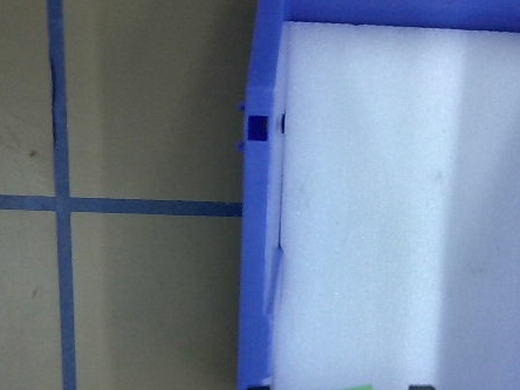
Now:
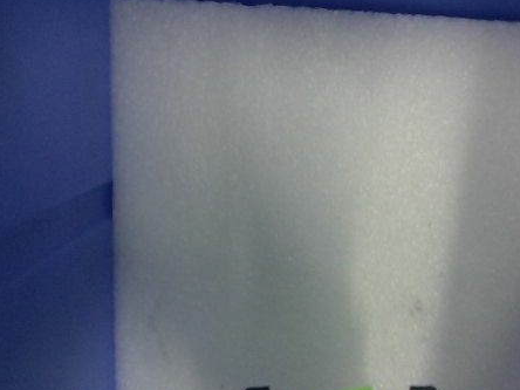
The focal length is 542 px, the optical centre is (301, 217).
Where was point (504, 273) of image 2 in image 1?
[483, 162]
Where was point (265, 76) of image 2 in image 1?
[361, 62]
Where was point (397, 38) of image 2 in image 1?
[426, 42]
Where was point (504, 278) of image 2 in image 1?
[483, 165]
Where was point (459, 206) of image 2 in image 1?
[459, 127]
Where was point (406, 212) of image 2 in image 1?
[432, 131]
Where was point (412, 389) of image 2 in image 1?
on the gripper
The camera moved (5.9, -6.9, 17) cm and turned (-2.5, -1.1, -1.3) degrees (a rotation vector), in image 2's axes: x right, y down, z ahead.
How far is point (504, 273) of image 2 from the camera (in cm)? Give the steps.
In image 1: (483, 162)
Lens distortion: small
Corrected for the turn = (483, 162) rotated by (2.5, 1.1, 1.3) degrees = (497, 142)
Shift in y = 142 - 273 = -131 px
Pixels from centre = 142 - 217 = -75 px
Depth = (focal length * move down - pixels from centre * move ahead) / shift = (542 * (-6.9) - (-75) * 17) / (-131) = (-3739.8 - (-1275)) / (-131) = -2464.8 / (-131) = 18.8 cm
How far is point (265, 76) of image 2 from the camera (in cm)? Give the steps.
In image 1: (361, 62)
Lens distortion: small
Corrected for the turn = (361, 62) rotated by (2.5, 1.1, 1.3) degrees = (376, 37)
Shift in x = 376 - 265 = 111 px
Pixels from centre = 376 - 301 = 75 px
Depth = (focal length * move right - pixels from centre * move ahead) / shift = (542 * 5.9 - 75 * 17) / 111 = (3197.8 - 1275) / 111 = 1922.8 / 111 = 17.3 cm
